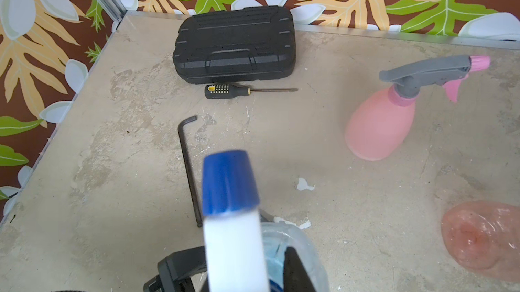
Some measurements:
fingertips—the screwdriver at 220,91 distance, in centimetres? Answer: 40.4
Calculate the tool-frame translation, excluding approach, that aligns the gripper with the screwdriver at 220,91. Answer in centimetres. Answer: 7.4 left and 5.7 down
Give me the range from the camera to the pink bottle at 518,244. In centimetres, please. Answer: 30.9
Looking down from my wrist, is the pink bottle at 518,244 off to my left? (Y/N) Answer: N.
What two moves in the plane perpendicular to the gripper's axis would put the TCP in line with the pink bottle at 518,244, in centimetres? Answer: 35.1 right and 17.8 down
